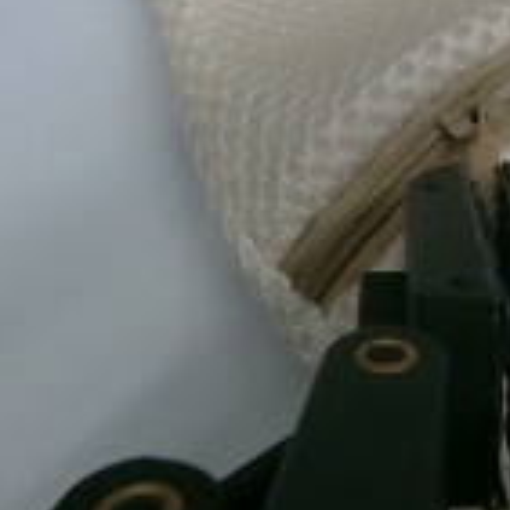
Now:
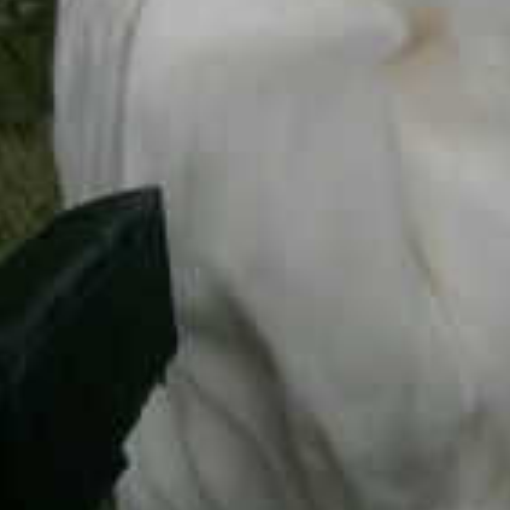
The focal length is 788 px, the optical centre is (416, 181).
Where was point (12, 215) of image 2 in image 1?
out of view
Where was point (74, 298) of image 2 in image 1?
on the gripper
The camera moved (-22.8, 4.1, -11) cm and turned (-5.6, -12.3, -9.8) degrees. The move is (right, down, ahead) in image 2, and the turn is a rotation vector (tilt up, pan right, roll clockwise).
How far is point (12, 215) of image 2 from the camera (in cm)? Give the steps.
In image 1: out of view, so can't triangulate
Depth ≈ 24.0 cm
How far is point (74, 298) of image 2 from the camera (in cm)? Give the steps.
In image 1: it moves with the camera, so can't triangulate
Depth ≈ 7.3 cm
